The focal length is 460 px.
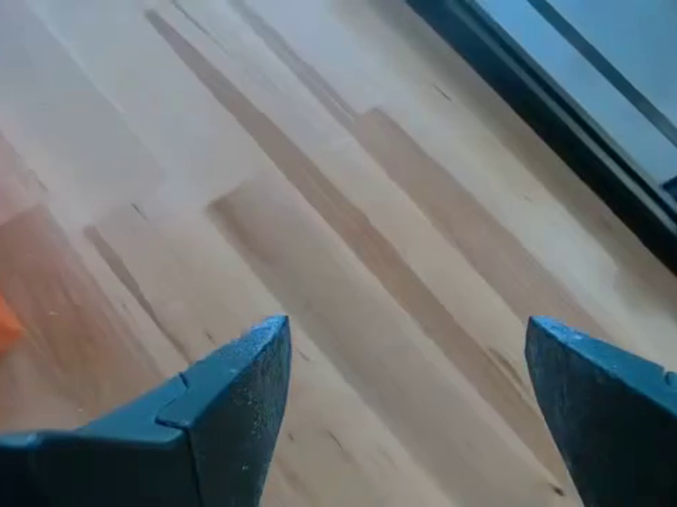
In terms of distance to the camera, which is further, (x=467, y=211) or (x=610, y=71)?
(x=610, y=71)

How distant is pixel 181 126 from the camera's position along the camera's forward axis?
0.777 ft

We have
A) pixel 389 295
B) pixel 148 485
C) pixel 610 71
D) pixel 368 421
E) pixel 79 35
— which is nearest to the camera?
pixel 148 485

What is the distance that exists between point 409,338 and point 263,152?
0.120 m

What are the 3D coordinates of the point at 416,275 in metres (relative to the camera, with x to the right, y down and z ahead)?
(0.040, 0.011, 0.229)

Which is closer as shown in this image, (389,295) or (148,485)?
(148,485)

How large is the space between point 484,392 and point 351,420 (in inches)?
2.59

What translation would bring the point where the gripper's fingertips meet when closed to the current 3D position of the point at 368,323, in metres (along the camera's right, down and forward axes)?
(-0.003, 0.014, 0.110)

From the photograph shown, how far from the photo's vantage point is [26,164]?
0.218m

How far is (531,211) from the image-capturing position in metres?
0.252

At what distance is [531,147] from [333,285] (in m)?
0.149

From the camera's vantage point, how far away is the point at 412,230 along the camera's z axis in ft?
0.780

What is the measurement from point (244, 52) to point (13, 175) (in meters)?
0.129

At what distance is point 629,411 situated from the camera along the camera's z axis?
0.067m

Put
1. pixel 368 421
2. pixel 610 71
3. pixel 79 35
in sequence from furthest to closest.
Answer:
pixel 610 71 → pixel 79 35 → pixel 368 421

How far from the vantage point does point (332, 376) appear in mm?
207

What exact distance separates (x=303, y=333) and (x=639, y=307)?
18.6 centimetres

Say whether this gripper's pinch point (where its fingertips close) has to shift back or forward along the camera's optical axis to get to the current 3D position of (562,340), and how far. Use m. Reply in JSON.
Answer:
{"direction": "back", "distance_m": 0.021}

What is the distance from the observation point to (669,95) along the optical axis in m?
1.381

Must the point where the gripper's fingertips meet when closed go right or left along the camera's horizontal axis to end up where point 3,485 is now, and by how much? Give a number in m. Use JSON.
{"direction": "left", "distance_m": 0.045}

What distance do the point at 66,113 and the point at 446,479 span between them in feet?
0.813

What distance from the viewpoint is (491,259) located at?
0.239m

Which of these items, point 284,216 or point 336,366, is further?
point 284,216

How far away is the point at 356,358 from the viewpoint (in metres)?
0.212

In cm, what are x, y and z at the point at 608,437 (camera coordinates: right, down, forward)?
(4.5, 3.1, 7.3)

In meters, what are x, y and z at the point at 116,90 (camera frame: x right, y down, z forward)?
(-0.111, -0.082, 0.238)

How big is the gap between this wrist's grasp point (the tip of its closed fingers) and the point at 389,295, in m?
0.116
